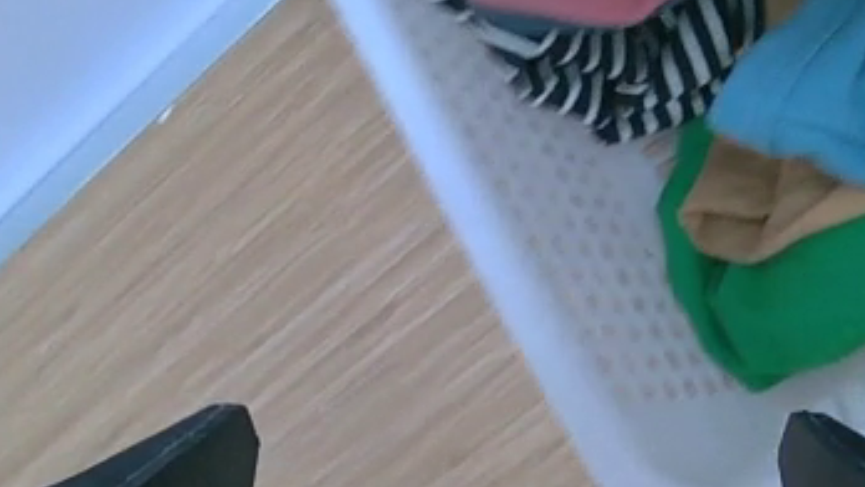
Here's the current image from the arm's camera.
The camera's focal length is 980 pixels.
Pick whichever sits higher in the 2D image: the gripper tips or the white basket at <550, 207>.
The white basket at <550, 207> is higher in the 2D image.

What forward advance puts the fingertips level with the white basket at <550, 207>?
Estimated 12.9 centimetres.

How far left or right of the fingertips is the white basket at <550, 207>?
About 0.9 centimetres to the right.

